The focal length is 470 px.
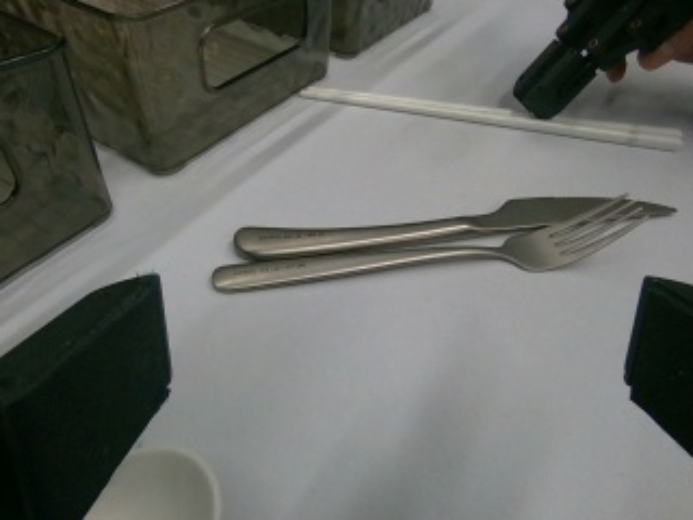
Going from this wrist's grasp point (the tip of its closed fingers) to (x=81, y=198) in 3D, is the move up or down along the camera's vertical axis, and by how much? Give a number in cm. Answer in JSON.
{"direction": "up", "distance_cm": 3.3}

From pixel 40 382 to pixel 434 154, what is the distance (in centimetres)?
24.7

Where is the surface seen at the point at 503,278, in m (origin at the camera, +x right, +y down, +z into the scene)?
(0.072, 0.008, 0.212)

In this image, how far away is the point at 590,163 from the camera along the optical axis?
0.28m

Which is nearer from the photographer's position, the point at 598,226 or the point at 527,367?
the point at 527,367

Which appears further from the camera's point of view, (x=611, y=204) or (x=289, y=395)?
(x=611, y=204)

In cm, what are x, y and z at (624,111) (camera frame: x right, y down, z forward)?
(20.0, -10.7, 33.2)

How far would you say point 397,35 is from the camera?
1.249 ft

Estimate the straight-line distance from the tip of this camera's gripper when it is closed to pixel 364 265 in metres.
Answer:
0.09

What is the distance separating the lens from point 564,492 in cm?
14.9

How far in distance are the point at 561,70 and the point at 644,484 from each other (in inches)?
9.27

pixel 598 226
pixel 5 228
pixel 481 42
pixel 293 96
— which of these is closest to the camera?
pixel 5 228

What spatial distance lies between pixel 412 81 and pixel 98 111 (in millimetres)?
204

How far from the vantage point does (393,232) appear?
0.718 ft

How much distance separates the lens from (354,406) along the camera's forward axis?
164 mm

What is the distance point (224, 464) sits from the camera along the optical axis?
0.15 meters

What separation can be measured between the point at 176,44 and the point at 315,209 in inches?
3.71

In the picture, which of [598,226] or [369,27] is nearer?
[598,226]

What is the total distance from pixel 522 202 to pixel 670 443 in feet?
0.42

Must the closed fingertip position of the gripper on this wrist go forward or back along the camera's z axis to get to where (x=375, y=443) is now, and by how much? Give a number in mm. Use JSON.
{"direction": "forward", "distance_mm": 42}

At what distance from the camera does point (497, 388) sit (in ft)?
0.57

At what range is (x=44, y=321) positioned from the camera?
176 millimetres

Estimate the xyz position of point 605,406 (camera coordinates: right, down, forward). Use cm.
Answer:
(9.6, 5.4, 17.2)

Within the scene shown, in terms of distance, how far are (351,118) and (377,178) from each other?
61mm

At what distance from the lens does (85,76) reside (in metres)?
0.22

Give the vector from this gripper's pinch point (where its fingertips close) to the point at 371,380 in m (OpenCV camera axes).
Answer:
(-0.003, 0.036, 0.058)

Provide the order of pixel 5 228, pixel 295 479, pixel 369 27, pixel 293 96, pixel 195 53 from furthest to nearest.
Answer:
pixel 369 27 → pixel 293 96 → pixel 195 53 → pixel 5 228 → pixel 295 479
